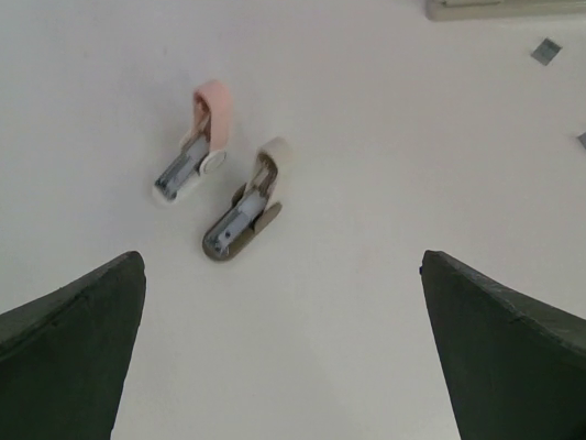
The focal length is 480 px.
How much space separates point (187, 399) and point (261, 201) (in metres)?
0.154

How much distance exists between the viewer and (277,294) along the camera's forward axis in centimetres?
34.2

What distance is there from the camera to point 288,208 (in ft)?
1.140

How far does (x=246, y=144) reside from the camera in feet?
1.177

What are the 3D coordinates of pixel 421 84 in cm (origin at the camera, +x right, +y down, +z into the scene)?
(9.3, -9.8, 34.0)

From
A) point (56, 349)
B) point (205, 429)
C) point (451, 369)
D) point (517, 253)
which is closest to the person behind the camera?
point (56, 349)

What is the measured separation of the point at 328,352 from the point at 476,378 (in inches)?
9.02

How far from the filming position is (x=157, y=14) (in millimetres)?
385

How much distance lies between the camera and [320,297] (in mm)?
336

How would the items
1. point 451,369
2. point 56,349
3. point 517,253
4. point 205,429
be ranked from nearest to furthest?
point 56,349
point 451,369
point 517,253
point 205,429

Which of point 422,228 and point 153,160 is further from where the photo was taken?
point 153,160

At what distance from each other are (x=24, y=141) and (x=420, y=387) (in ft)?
1.202

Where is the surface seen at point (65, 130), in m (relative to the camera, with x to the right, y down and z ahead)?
(-0.189, -0.074, 0.389)

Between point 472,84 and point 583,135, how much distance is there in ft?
0.264

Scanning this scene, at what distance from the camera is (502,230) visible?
12.57 inches

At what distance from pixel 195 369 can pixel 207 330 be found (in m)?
0.029

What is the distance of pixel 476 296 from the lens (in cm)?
10.9

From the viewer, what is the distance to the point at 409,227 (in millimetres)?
331

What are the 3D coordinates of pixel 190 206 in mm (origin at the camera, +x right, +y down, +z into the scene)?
(-78, -11, 361)

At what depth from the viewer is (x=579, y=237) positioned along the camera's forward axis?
1.017ft

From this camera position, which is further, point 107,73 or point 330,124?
point 107,73

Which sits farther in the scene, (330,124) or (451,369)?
(330,124)

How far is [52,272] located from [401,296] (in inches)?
10.69
